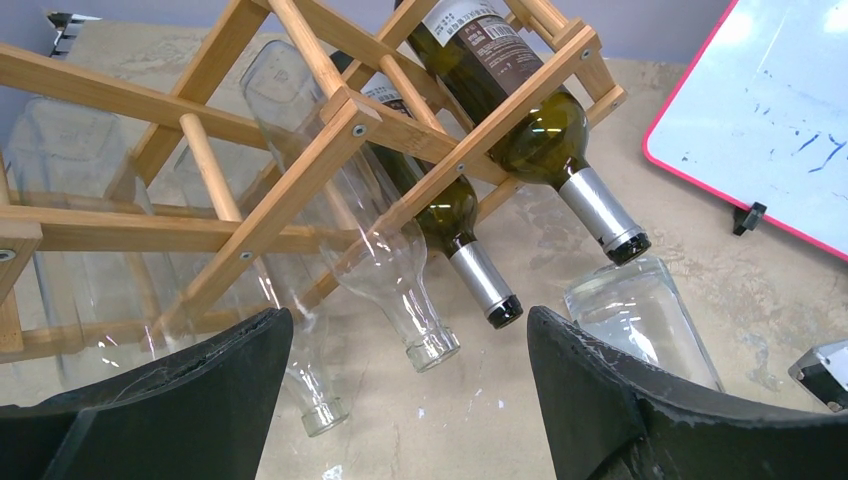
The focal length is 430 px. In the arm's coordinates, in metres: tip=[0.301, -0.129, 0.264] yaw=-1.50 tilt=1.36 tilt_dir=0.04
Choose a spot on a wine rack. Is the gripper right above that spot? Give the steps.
Wine rack: pixel (36, 229)
Going straight down, the gripper lands at: (383, 421)
Error right in the picture ≈ -0.146 m
Error up in the picture ≈ 0.036 m
Picture right, in the arm's axes = (cos(yaw), sin(yaw)) = (cos(-1.50), sin(-1.50)) = (0.071, -0.997)
Picture up, in the arm's axes = (-sin(yaw), cos(yaw)) = (0.997, 0.071)
Move = error right × picture right + error up × picture up = -0.146 × (0.071, -0.997) + 0.036 × (0.997, 0.071) = (0.026, 0.148) m
New position = tip + move = (0.301, -0.129) + (0.026, 0.148) = (0.327, 0.019) m
Length of the move = √(0.026² + 0.148²) = 0.150 m
Lined up (within 0.02 m)? 0.150 ≥ 0.02, so no
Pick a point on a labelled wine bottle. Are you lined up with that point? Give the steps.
Labelled wine bottle: pixel (446, 220)
Going straight down, the gripper lands at: (383, 421)
Error right in the picture ≈ 0.040 m
Error up in the picture ≈ 0.139 m
Picture right, in the arm's axes = (cos(yaw), sin(yaw)) = (cos(-1.50), sin(-1.50)) = (0.071, -0.997)
Picture up, in the arm's axes = (-sin(yaw), cos(yaw)) = (0.997, 0.071)
Move = error right × picture right + error up × picture up = 0.040 × (0.071, -0.997) + 0.139 × (0.997, 0.071) = (0.141, -0.030) m
New position = tip + move = (0.301, -0.129) + (0.141, -0.030) = (0.442, -0.159) m
Length of the move = √(0.141² + (-0.030)²) = 0.144 m
Lined up (within 0.02 m)? 0.144 ≥ 0.02, so no
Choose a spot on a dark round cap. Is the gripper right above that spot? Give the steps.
Dark round cap: pixel (507, 312)
Going straight down, the gripper lands at: (383, 421)
Error right in the picture ≈ 0.088 m
Error up in the picture ≈ 0.068 m
Picture right, in the arm's axes = (cos(yaw), sin(yaw)) = (cos(-1.50), sin(-1.50)) = (0.071, -0.997)
Picture up, in the arm's axes = (-sin(yaw), cos(yaw)) = (0.997, 0.071)
Move = error right × picture right + error up × picture up = 0.088 × (0.071, -0.997) + 0.068 × (0.997, 0.071) = (0.074, -0.083) m
New position = tip + move = (0.301, -0.129) + (0.074, -0.083) = (0.375, -0.212) m
Length of the move = √(0.074² + (-0.083)²) = 0.111 m
Lined up (within 0.02 m)? 0.111 ≥ 0.02, so no
